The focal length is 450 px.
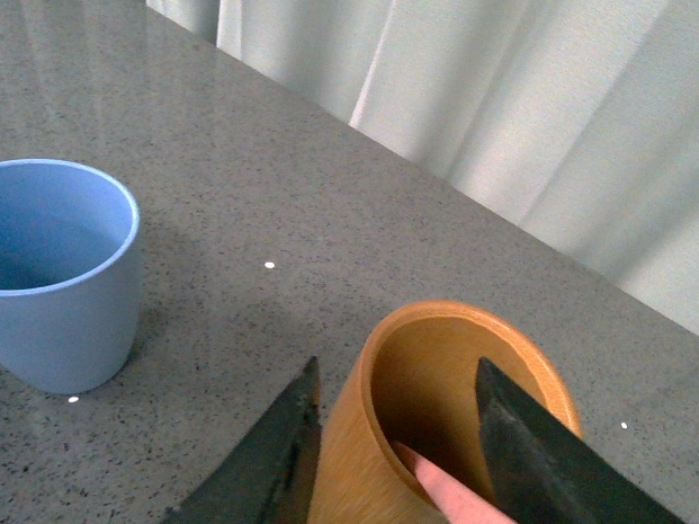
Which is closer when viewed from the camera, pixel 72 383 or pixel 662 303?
pixel 72 383

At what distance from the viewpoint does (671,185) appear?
387 millimetres

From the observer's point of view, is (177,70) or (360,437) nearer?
(360,437)

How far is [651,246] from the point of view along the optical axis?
1.349ft

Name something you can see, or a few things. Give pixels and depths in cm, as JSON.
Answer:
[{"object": "holder", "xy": [352, 453], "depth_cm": 13.5}, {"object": "pink chopstick", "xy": [465, 496], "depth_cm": 7.5}]

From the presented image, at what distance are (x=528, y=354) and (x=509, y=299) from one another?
0.22 metres

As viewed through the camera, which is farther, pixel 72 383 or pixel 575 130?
pixel 575 130

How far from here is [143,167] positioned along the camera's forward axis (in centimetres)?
36.4

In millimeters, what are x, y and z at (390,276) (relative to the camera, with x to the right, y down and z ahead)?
(32, 12, 352)

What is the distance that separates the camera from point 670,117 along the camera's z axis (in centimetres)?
34.8

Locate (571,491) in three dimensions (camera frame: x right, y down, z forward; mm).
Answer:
(31, 32, 61)

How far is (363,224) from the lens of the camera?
0.39 metres

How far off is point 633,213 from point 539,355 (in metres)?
0.33

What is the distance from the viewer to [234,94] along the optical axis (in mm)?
485

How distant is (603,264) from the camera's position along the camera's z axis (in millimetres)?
454

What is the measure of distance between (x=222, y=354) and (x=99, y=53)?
38.2 cm

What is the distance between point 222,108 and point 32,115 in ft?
0.54

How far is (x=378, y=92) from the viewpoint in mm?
462
